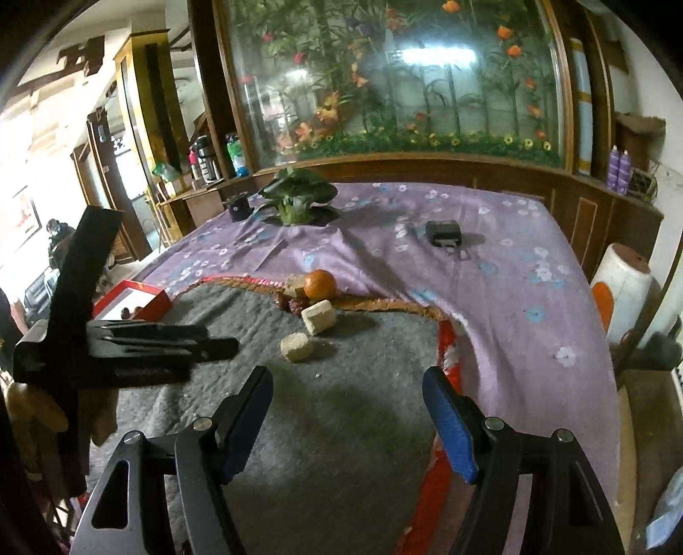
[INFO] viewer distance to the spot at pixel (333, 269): 0.334 m
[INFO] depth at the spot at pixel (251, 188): 1.511 m
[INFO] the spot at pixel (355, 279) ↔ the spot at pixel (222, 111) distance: 1.820 m
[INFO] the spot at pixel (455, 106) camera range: 0.925 m
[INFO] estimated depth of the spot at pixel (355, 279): 0.308 m
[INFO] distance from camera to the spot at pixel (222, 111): 1.290 m
